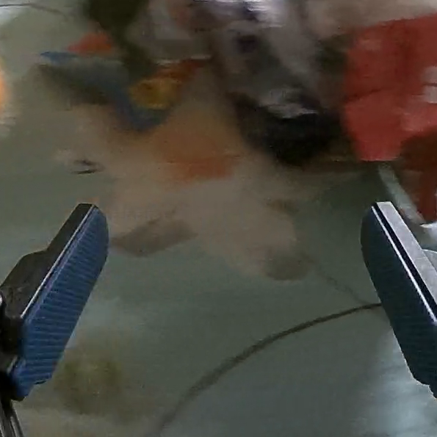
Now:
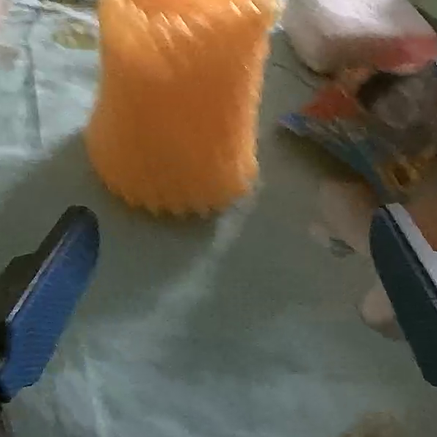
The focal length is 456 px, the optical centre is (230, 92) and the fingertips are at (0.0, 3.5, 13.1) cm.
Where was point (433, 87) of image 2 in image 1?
[187, 2]
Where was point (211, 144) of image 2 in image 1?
out of view
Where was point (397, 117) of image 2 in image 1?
[146, 37]
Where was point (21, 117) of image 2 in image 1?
out of view
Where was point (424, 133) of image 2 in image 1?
[176, 48]
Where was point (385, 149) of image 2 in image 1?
[133, 68]
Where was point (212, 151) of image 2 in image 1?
out of view
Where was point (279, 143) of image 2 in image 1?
[39, 79]
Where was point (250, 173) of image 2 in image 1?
out of view
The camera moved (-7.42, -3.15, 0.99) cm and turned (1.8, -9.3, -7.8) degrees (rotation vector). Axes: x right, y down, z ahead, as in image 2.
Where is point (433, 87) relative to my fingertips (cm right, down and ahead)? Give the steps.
Same point in image 1: (187, 2)
Lens distortion: too large to triangulate
Depth: about 19.0 cm
Right of the camera: about 9.1 cm
Down from the camera: about -0.2 cm
From the fingertips = (right, down, depth) - fingertips = (9.1, -0.2, 19.0) - (0.0, 3.5, 13.1) = (9.1, -3.7, 5.9) cm
Between the fingers? no
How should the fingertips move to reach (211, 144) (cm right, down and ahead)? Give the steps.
Same point in image 1: out of view, so can't triangulate
Depth: about 13.9 cm
Right of the camera = (x - centre x) * depth / focal length = (211 - 230) * 13.9 / 456 = -0.6 cm
Down from the camera = (y - centre y) * depth / focal length = (144 - 92) * 13.9 / 456 = 1.6 cm
From the fingertips = (right, down, depth) - fingertips = (-0.6, 1.6, 13.9) - (0.0, 3.5, 13.1) = (-0.6, -1.9, 0.8) cm
Between the fingers? maybe
